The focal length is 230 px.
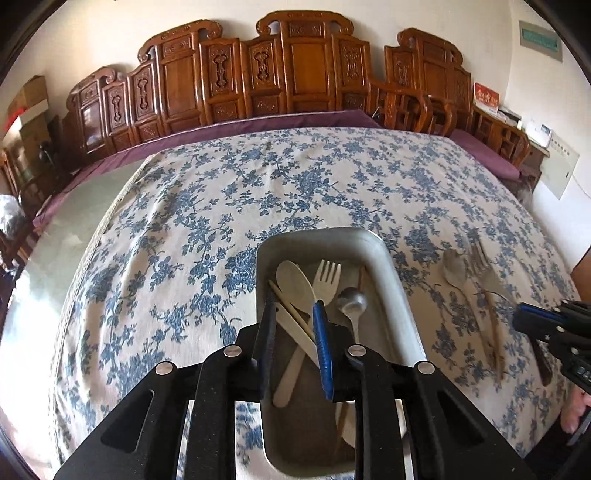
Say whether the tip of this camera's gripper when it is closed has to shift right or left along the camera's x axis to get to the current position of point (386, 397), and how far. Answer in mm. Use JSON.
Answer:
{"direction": "right", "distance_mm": 28}

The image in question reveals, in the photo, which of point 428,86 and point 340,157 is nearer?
point 340,157

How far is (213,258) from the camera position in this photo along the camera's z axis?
27.4cm

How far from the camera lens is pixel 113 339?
19.4cm

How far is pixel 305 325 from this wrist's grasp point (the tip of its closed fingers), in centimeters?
7.7

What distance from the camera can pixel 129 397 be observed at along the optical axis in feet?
0.16

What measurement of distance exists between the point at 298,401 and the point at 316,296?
0.11 m

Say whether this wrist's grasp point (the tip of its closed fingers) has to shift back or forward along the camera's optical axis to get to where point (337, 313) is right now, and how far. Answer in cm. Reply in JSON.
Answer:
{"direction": "forward", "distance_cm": 8.7}

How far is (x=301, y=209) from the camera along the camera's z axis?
1.076 feet

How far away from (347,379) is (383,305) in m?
0.17

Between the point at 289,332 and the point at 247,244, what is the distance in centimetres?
13.8

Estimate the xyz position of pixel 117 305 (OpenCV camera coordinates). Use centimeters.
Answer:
(-22.9, 7.0, 22.1)

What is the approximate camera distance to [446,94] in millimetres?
952

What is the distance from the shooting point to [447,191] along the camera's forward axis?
0.37m

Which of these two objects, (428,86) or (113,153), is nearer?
(428,86)

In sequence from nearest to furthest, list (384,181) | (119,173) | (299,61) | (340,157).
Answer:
1. (384,181)
2. (340,157)
3. (119,173)
4. (299,61)

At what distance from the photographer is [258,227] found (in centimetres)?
30.7

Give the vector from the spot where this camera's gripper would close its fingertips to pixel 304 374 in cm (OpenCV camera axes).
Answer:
(0.8, 7.5, 5.0)

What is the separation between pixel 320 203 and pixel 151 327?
0.930ft

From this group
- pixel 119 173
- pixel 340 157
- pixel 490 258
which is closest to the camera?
pixel 490 258

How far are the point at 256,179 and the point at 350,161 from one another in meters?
0.19

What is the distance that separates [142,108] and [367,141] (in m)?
1.28

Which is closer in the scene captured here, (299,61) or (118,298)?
(118,298)

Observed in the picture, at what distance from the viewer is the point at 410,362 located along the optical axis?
0.516 feet

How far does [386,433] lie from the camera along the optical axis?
0.138ft

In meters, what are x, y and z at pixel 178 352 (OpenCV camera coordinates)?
(-0.120, 0.104, 0.194)

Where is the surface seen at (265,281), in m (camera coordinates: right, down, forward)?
(-0.029, 0.029, 0.220)
